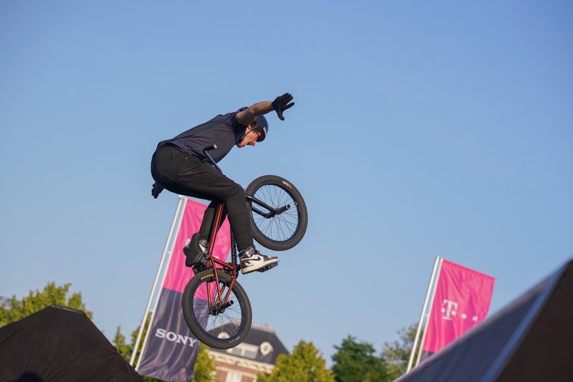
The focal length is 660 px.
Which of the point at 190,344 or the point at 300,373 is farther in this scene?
the point at 300,373

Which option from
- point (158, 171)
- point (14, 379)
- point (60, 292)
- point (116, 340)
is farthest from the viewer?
point (116, 340)

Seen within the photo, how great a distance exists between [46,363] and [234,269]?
6.21 metres

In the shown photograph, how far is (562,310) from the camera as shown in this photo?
9.22 ft

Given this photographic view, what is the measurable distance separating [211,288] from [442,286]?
48.2 feet

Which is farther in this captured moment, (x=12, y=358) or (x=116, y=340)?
(x=116, y=340)

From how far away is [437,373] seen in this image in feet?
13.7

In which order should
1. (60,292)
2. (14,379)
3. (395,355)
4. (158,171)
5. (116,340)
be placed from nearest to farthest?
(158,171) → (14,379) → (60,292) → (116,340) → (395,355)

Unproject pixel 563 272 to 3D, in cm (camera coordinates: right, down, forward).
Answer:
(119, 35, 282)

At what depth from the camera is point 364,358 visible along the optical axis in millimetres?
77390

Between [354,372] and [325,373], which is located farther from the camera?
[354,372]

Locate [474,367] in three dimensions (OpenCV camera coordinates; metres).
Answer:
(0.93, 0.87, 3.25)

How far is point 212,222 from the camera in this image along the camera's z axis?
7.30 meters

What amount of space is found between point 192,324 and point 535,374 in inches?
187

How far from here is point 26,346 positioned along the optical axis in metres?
11.8

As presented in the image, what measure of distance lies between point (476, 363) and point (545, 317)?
59 centimetres

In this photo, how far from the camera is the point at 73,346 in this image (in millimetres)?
11996

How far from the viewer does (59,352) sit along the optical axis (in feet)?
38.9

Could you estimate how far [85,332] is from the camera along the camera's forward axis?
12.2 metres

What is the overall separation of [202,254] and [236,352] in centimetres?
7361

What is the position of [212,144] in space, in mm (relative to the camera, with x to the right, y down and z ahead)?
(-778, -493, 6990)

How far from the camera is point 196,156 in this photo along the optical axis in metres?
6.90

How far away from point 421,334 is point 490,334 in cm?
6550
